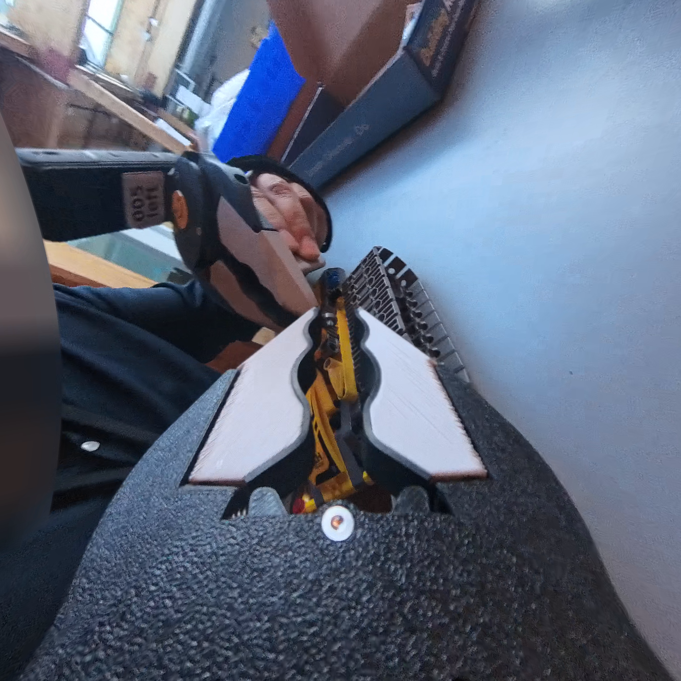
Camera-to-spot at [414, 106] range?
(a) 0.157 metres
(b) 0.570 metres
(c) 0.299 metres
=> (c) 0.299 metres
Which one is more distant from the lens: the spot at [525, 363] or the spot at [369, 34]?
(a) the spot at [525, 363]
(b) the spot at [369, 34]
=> (b) the spot at [369, 34]
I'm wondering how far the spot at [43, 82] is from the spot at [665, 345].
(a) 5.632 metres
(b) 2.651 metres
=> (a) 5.632 metres
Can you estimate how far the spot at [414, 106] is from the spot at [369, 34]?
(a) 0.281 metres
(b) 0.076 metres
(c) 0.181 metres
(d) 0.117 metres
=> (a) 0.281 metres
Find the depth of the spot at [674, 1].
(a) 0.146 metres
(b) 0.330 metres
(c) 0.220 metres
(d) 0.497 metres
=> (a) 0.146 metres
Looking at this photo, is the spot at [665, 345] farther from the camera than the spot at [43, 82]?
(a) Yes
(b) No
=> (b) No
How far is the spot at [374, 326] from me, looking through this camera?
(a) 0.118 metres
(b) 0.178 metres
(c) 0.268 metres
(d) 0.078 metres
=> (a) 0.118 metres
